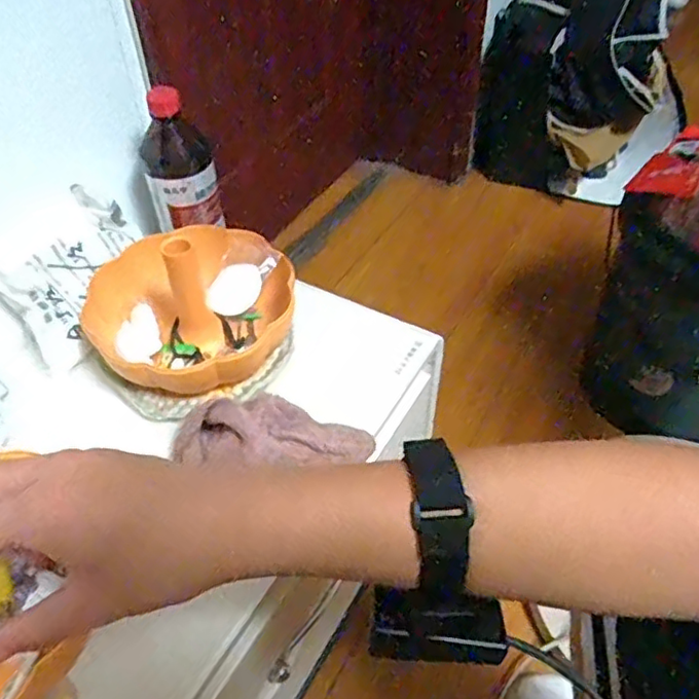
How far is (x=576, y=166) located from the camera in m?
1.30

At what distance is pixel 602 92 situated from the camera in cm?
125.3

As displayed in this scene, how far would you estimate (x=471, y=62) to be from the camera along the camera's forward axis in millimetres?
1311

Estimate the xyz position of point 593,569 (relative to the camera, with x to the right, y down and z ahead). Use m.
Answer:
(0.116, 0.105, 0.304)

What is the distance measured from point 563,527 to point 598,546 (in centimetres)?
1.8

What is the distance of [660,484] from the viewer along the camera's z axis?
29.7 centimetres

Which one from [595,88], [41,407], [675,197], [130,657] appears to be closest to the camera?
[130,657]

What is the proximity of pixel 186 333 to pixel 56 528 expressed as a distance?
302 millimetres

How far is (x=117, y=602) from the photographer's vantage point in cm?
29.6

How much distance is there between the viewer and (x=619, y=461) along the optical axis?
30.6cm

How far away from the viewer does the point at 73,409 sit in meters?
0.57

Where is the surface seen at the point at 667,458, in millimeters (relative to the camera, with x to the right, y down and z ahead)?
(152, 52, 304)

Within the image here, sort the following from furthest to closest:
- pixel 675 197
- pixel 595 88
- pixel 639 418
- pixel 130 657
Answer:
pixel 595 88
pixel 639 418
pixel 675 197
pixel 130 657

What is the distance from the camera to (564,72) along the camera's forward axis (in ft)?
4.11

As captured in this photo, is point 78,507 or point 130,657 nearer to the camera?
point 78,507

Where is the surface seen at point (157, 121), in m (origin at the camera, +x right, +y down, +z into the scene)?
(-0.173, -0.205, 0.575)

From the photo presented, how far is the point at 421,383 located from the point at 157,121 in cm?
35.1

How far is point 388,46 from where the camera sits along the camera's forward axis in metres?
1.35

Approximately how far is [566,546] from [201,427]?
295mm

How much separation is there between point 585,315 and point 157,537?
30.44 inches

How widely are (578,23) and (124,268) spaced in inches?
41.71

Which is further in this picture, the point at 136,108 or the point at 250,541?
the point at 136,108

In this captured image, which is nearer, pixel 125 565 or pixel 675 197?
pixel 125 565
